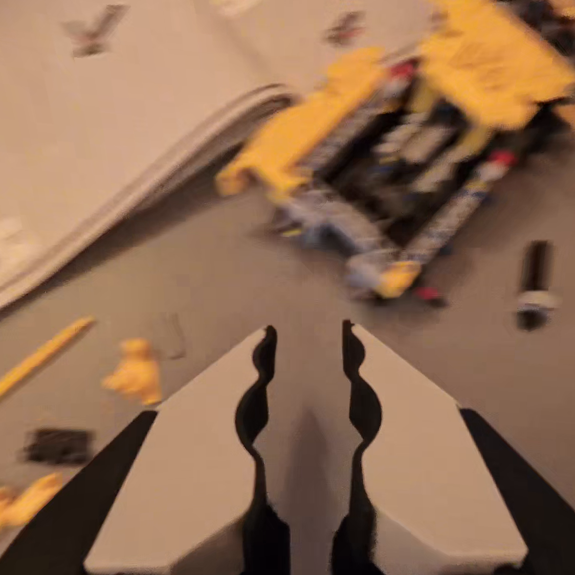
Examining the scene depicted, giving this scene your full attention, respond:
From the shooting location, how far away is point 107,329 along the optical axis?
204 millimetres

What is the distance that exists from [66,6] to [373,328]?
23.7 cm

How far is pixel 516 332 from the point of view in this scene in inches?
8.77

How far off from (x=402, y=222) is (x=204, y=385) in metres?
0.153

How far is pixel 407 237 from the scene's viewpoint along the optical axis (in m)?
0.220

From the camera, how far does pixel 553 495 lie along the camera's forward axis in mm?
65

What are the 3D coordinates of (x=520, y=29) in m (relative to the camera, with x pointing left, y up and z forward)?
(-0.113, 0.119, 0.218)

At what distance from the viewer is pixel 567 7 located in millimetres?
286

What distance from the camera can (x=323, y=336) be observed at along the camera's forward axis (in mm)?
212

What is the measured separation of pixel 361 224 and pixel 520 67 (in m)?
0.106

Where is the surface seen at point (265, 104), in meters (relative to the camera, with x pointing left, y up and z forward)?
(0.010, 0.088, 0.234)

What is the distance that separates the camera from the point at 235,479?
0.237 feet

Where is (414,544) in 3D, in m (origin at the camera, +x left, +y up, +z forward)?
(-0.020, -0.041, 0.058)

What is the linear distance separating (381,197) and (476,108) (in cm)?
5.4

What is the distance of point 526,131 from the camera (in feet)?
0.834

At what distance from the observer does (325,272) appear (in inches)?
8.96
